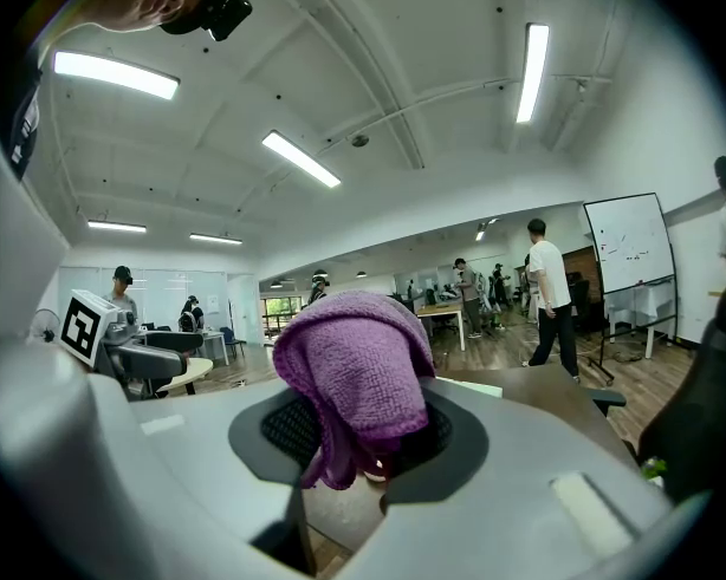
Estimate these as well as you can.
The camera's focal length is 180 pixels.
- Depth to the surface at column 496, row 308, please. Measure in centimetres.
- I'd estimate 370.8 centimetres.
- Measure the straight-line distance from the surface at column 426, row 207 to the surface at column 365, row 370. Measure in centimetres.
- The distance is about 349.4 centimetres.
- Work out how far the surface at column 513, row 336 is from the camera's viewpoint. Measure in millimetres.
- 2796 millimetres from the camera.
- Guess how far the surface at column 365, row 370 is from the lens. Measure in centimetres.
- Somewhere near 6.7 centimetres.
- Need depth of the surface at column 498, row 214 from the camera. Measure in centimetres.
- Maybe 237.9 centimetres.
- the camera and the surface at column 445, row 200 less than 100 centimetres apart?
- No.
